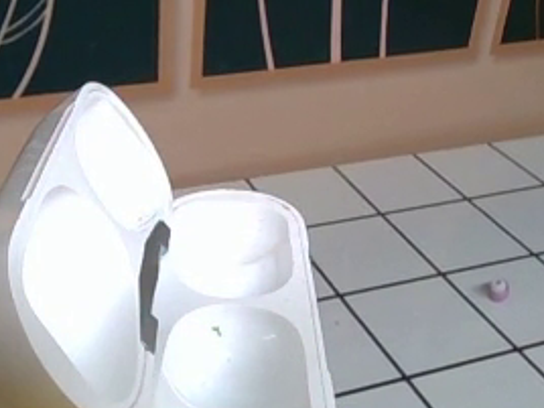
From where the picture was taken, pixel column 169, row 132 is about 76.8 cm away.
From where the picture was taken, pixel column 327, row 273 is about 69.8 cm away.
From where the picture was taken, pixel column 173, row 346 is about 9.0 cm away.
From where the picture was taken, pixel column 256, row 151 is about 82.4 cm away.
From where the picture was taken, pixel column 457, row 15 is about 85.2 cm away.
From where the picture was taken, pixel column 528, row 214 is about 81.3 cm away.
